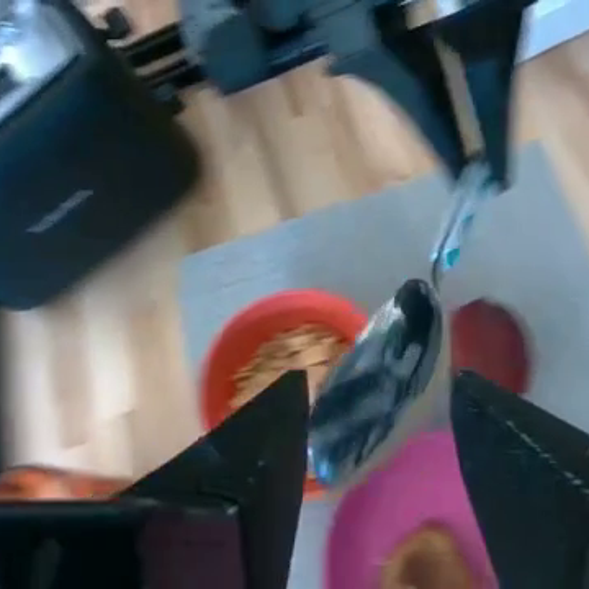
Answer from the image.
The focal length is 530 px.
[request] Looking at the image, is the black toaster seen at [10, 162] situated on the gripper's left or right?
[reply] That's left.
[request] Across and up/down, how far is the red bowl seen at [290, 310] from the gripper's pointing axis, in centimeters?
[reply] Aligning the claw with the red bowl seen at [290, 310] in the end effector's frame takes 4.6 centimeters to the left and 9.7 centimeters down.
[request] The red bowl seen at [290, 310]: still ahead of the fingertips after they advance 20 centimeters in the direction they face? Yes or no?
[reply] yes
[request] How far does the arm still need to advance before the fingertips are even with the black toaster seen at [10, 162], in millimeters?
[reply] The black toaster seen at [10, 162] is 301 millimeters ahead.
